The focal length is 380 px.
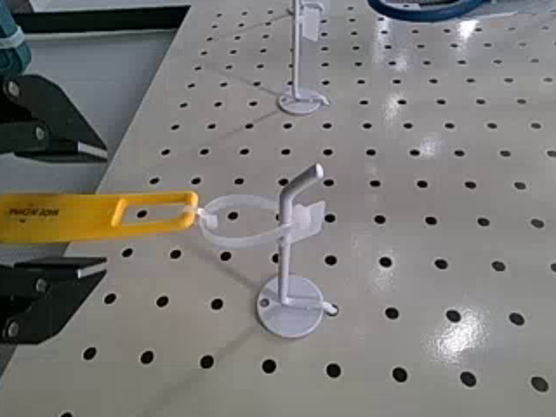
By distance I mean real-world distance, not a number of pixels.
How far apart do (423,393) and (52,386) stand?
0.165 meters

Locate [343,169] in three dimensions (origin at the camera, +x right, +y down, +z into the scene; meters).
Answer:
(0.042, -0.026, 0.249)

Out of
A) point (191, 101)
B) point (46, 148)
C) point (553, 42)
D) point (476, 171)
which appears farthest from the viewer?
point (553, 42)

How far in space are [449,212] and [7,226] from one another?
21.6cm

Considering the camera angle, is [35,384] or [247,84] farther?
[247,84]

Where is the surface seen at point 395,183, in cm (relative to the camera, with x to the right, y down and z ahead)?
(7.4, -1.6, 24.0)

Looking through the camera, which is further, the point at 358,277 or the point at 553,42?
the point at 553,42

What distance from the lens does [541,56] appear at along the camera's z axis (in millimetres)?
328

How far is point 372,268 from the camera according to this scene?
0.659 feet

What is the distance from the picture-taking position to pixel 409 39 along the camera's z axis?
35.7 cm

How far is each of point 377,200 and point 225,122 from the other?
13.1cm

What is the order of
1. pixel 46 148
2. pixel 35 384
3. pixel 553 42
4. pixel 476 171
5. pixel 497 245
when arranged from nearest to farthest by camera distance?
pixel 46 148 → pixel 35 384 → pixel 497 245 → pixel 476 171 → pixel 553 42

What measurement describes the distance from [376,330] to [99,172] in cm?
25.0

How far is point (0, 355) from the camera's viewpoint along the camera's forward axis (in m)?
0.212

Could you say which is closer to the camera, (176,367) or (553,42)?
(176,367)

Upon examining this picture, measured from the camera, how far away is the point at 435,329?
0.179m

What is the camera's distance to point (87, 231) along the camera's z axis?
129mm

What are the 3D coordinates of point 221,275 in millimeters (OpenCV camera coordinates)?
(-31, 36, 201)

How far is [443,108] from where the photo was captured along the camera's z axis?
28.6 cm

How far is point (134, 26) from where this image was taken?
468mm

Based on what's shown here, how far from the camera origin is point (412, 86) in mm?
307

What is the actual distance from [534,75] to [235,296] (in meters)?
0.298

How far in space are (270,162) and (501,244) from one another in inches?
5.70
